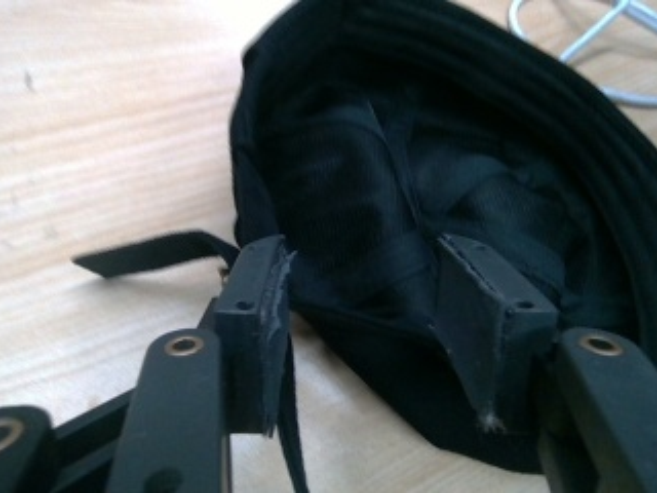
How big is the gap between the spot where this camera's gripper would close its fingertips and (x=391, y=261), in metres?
0.060

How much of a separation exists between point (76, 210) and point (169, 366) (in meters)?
0.155

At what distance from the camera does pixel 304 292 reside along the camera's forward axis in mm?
170

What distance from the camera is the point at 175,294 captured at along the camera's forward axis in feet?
0.574

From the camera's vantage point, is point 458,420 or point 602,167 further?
point 602,167

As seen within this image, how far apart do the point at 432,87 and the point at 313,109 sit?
66 mm

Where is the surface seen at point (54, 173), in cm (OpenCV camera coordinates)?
(-12.5, -3.3, 19.8)

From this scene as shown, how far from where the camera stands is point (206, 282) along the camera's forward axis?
17.9 centimetres

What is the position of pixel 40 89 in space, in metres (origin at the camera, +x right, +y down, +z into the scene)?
(-0.149, -0.081, 0.224)

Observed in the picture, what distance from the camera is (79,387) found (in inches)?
5.96

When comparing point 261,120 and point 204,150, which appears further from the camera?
point 204,150

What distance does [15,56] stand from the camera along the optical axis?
0.769 feet

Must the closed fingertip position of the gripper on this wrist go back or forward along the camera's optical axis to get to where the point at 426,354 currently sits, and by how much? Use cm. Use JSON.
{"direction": "forward", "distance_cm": 4.1}

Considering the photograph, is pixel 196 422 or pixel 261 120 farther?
pixel 261 120

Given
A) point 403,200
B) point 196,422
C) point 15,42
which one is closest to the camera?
point 196,422

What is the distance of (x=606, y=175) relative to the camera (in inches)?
8.12

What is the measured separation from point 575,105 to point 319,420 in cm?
18.0

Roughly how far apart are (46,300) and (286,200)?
0.100 meters

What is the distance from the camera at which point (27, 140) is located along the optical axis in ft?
0.674

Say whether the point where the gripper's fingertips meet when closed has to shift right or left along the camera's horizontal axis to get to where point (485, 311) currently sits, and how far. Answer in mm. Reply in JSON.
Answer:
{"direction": "right", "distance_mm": 22}

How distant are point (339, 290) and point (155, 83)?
0.522ft

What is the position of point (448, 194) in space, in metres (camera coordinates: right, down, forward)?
(0.052, -0.023, 0.195)

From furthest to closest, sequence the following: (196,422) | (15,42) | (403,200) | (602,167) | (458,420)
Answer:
(15,42), (602,167), (403,200), (458,420), (196,422)

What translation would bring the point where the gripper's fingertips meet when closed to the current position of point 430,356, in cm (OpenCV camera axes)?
(2.8, 3.6, 4.2)

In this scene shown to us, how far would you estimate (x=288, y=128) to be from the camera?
192 millimetres

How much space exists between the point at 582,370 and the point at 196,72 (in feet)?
0.797

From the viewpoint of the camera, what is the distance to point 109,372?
0.510 ft
